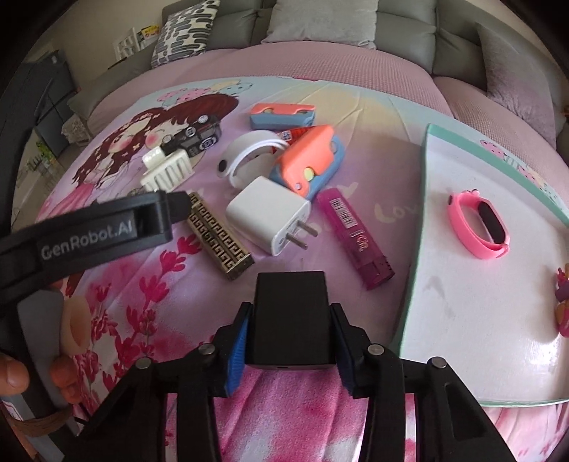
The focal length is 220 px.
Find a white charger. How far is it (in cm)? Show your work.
Pixel: (267, 213)
Opposite edges: (254, 244), (292, 192)
Span in pixels = √((292 − 254)² + (244 − 192)²) = 64 px
True span ≈ 4.3 cm
Depth = focal length × true span / span in pixels = 220 × 4.3 / 64 = 14.8 cm
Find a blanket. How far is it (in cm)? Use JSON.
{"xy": [285, 419], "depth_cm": 9.5}
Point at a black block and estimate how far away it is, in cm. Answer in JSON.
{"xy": [291, 320], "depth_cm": 10.3}
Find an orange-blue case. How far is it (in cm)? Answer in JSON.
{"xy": [306, 160], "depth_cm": 15.1}
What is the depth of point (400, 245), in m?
0.141
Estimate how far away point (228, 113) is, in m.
0.236
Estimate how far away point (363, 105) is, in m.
0.228
